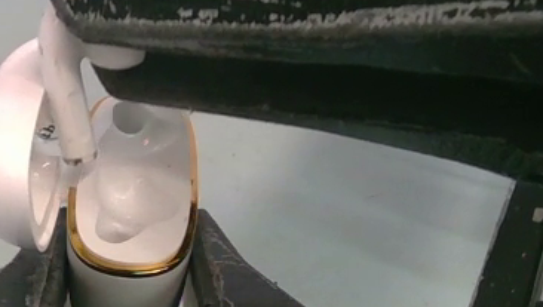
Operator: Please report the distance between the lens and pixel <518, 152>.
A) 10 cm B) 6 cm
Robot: A
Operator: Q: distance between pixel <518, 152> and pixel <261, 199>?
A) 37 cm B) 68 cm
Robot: A
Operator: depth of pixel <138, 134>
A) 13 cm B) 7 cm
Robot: A
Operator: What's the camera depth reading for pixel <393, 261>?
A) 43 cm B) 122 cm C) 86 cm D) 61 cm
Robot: A
